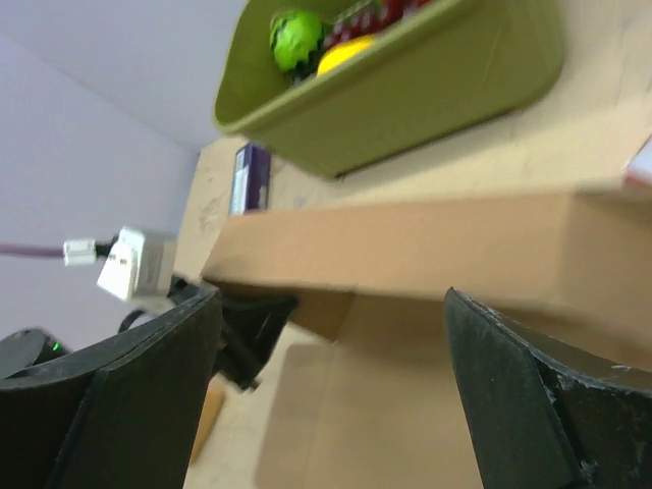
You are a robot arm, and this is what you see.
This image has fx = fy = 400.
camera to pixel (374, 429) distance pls 38 centimetres
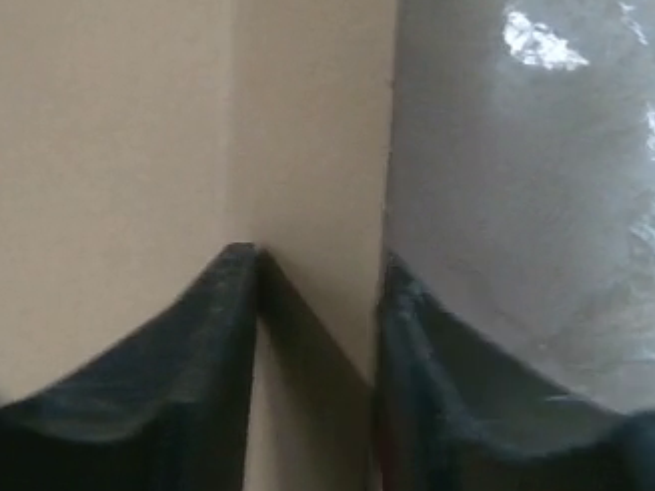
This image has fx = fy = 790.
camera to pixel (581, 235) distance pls 19 centimetres
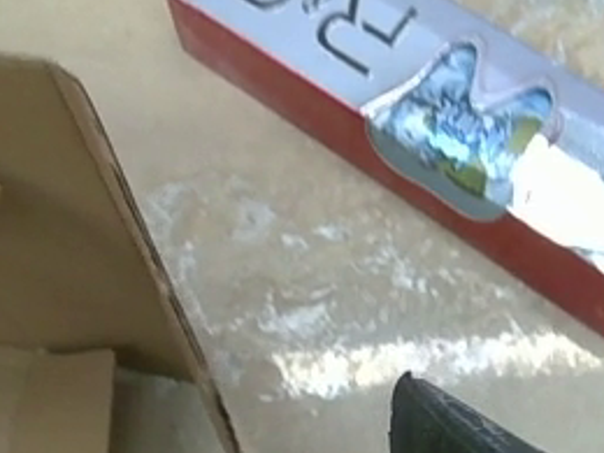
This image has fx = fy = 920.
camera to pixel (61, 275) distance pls 23 centimetres
